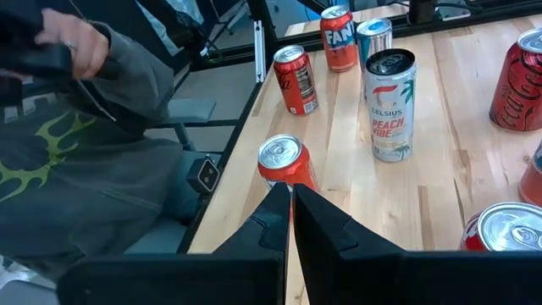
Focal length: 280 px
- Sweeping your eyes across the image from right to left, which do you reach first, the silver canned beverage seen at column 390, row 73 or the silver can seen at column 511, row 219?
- the silver can
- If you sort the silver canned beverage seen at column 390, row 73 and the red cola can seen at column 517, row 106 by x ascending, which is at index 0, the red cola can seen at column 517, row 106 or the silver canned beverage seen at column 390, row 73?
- the silver canned beverage
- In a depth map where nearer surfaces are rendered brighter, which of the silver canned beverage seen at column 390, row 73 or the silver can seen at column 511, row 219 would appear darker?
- the silver canned beverage
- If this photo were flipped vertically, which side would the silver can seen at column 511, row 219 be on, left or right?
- right
